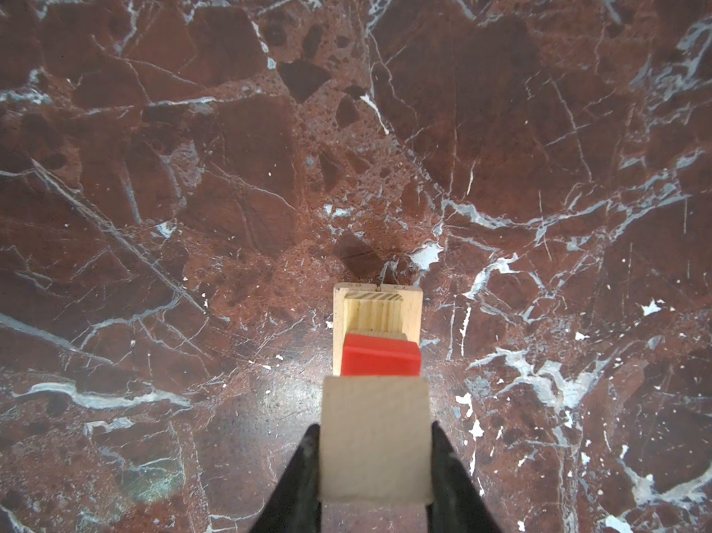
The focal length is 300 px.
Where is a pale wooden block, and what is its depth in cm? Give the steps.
Pixel: (374, 436)
Edge pixels: (319, 441), (431, 441)
Size in pixels = 431 − 319 = 112 px
True size ≈ 2.9 cm
Depth = focal length × true size ÷ size in pixels = 300 × 2.9 ÷ 112 = 7.8 cm
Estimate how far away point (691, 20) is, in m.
0.18
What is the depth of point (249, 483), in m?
0.23
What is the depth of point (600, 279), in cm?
20.5
